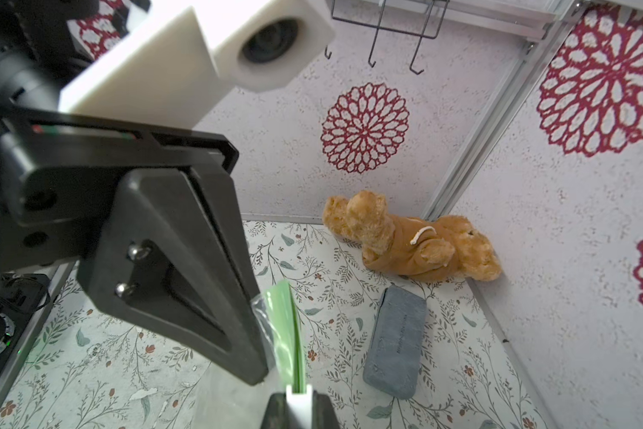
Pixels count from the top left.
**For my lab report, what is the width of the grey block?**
Best guess: 7.3 cm.

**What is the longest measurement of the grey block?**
around 16.2 cm

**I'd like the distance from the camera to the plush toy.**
Roughly 47.7 cm.

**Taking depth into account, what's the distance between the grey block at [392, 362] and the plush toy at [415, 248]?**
Straight line: 17.9 cm.

